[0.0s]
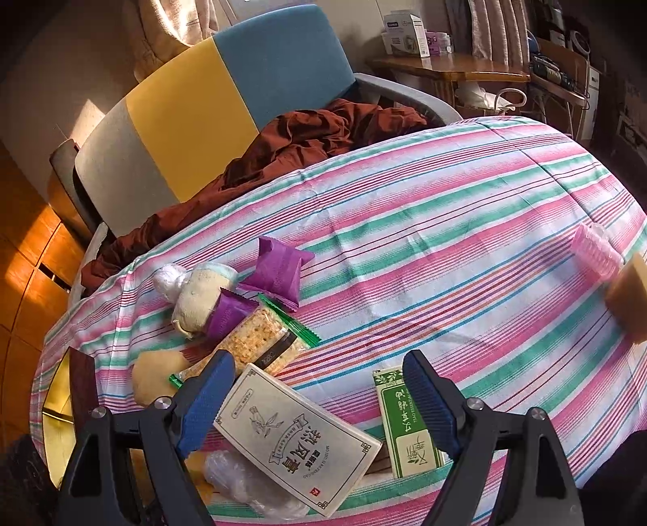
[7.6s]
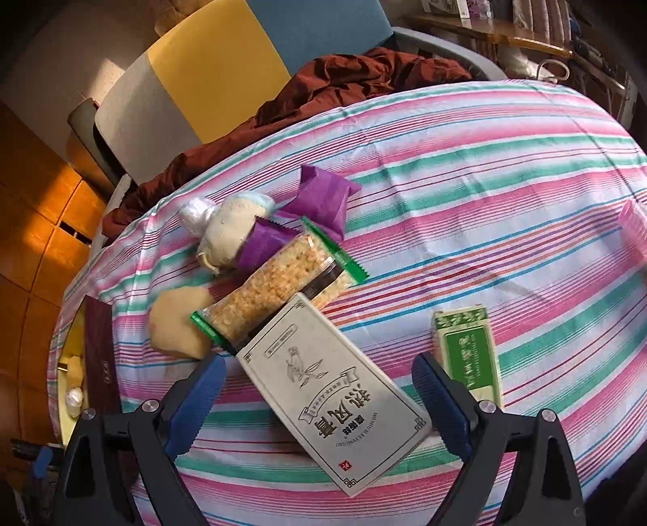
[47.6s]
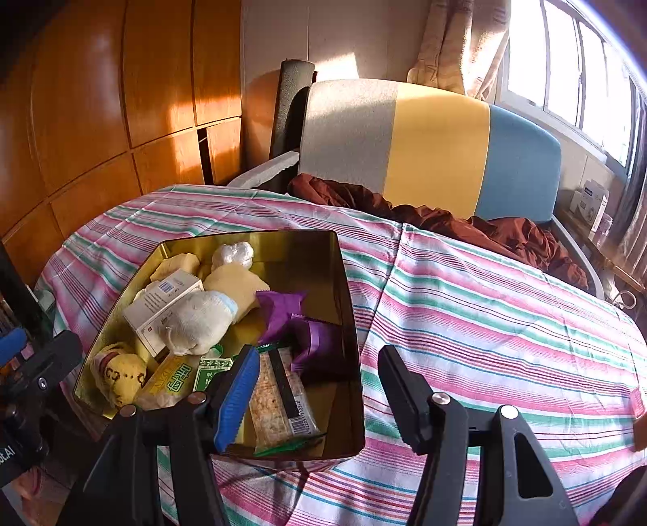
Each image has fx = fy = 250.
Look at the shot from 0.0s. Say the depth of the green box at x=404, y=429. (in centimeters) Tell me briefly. 11.8 centimetres.
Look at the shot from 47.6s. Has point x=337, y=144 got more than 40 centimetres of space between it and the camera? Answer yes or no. Yes
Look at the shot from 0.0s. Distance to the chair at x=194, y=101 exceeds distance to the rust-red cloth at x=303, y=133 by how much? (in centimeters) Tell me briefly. My estimate is 11.5 centimetres.
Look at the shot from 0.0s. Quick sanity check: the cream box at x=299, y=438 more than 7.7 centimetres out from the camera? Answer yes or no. Yes
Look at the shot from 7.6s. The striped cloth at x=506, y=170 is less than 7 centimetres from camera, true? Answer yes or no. No
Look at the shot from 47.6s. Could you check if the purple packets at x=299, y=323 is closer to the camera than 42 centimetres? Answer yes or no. Yes
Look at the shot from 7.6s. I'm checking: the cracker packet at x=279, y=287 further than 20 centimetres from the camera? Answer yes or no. No
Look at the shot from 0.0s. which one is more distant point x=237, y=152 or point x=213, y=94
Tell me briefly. Point x=237, y=152 is the farther one.
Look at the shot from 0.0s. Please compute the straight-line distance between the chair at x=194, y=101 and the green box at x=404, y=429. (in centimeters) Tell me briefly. Somewhere around 91.8 centimetres.
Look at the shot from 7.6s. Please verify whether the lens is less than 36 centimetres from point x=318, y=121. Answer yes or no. Yes
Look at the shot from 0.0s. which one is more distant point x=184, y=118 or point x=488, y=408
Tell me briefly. Point x=184, y=118.
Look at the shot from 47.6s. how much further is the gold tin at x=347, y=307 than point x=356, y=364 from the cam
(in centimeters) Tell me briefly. Around 5.4 centimetres deeper.
